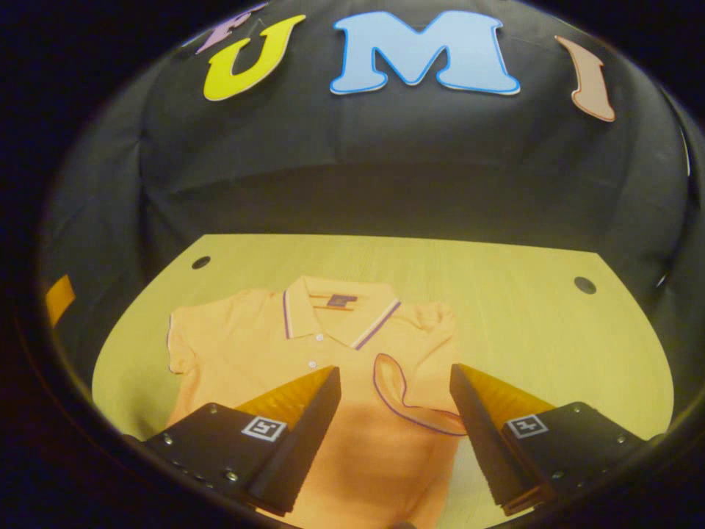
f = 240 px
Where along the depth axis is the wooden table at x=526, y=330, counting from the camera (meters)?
It's about 0.245 m away.

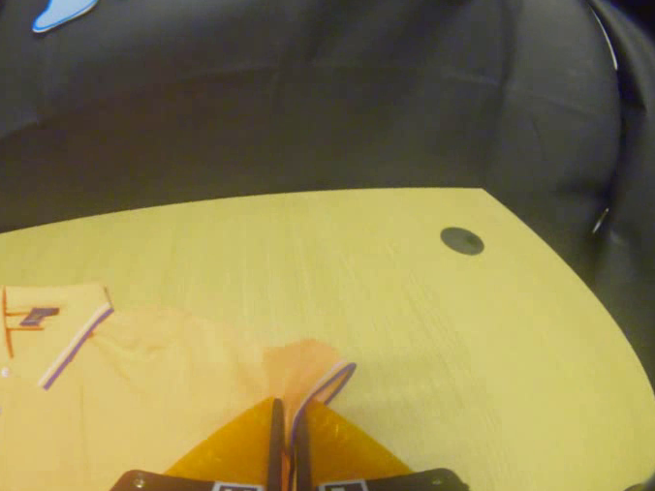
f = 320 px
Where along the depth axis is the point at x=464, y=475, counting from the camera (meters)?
It's about 0.124 m away.

